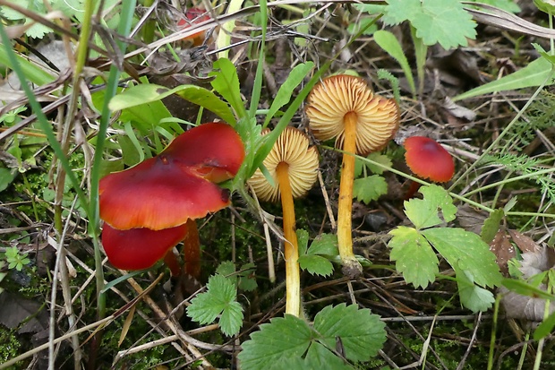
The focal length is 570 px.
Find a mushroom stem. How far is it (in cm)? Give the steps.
Location: (346, 198)
Edge pixels: (346, 275), (350, 112)
Size in pixels = √((350 - 346)² + (275 - 112)²) = 163 px
Real size ≈ 6.5 cm
Depth = focal length × real size / size in pixels = 570 × 6.5 / 163 = 22.7 cm
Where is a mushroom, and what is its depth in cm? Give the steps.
Location: (353, 137)
Edge pixels: (351, 76), (351, 277)
Size in pixels = 277 - 76 = 201 px
Real size ≈ 8.4 cm
Depth = focal length × real size / size in pixels = 570 × 8.4 / 201 = 23.8 cm
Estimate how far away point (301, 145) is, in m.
0.22
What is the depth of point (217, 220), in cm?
24.1
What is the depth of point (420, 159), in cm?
23.7
